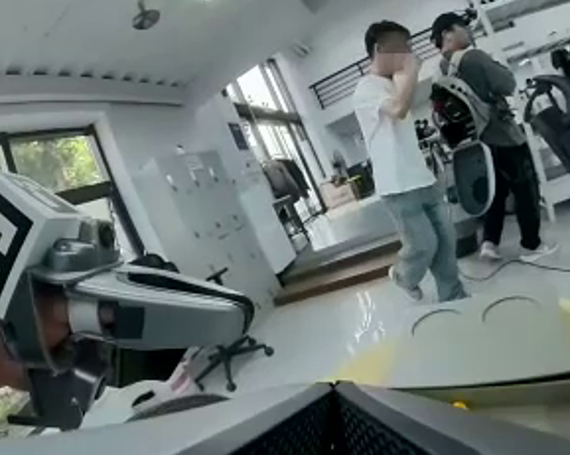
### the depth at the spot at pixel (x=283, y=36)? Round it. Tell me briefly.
Roughly 3.0 m.

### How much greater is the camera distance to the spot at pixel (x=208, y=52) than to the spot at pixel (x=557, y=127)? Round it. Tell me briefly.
About 2.6 m.

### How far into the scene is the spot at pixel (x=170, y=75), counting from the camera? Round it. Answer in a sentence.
It's 3.3 m away.

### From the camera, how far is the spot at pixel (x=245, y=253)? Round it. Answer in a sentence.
It's roughly 3.2 m from the lens.

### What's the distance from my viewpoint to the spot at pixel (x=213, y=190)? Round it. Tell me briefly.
Maybe 3.1 m.

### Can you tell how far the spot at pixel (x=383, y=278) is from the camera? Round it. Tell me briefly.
Roughly 2.6 m from the viewpoint.

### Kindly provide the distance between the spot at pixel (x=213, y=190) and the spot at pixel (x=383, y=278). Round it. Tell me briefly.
About 1.9 m apart.

